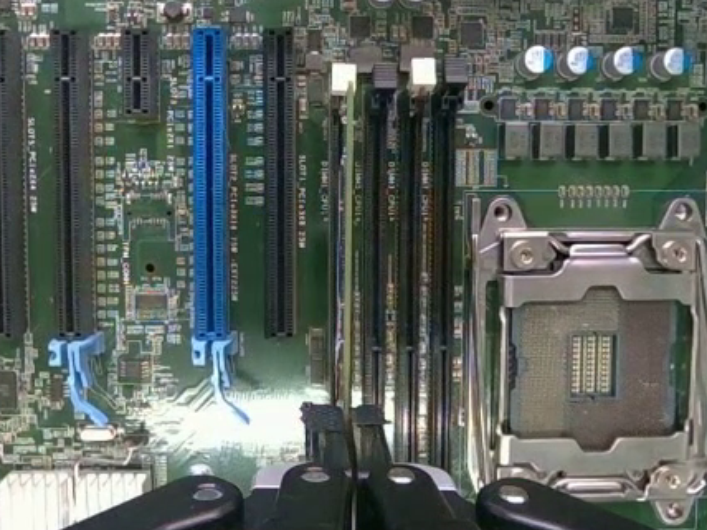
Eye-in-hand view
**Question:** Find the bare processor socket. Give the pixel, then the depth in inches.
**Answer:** column 595, row 349, 8.1 inches

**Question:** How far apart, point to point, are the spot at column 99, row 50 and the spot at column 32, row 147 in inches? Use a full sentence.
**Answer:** The spot at column 99, row 50 and the spot at column 32, row 147 sit about 1.4 inches from each other.

